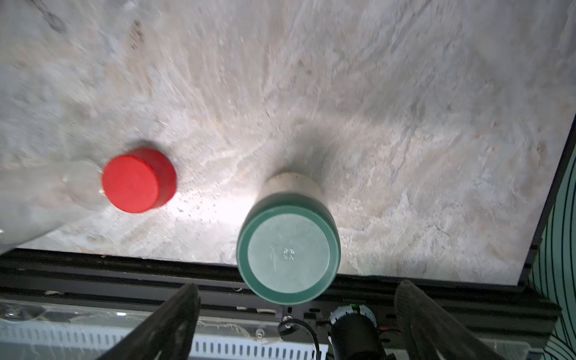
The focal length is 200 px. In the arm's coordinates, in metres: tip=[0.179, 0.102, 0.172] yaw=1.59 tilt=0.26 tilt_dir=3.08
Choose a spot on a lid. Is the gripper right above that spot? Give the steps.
Lid: at (288, 252)
Spot straight below the gripper: (292, 235)
Error right in the picture ≈ -0.003 m
Error up in the picture ≈ -0.013 m
Picture right, in the arm's axes = (cos(yaw), sin(yaw)) = (cos(1.59), sin(1.59)) = (-0.019, 1.000)
Picture up, in the arm's axes = (-sin(yaw), cos(yaw)) = (-1.000, -0.019)
Move = error right × picture right + error up × picture up = -0.003 × (-0.019, 1.000) + (-0.013) × (-1.000, -0.019) = (0.013, -0.003) m
New position = tip + move = (0.179, 0.102) + (0.013, -0.003) = (0.192, 0.099) m
Length of the move = √(0.013² + (-0.003)²) = 0.013 m
Lined up (within 0.02 m)? 0.013 < 0.02, so yes
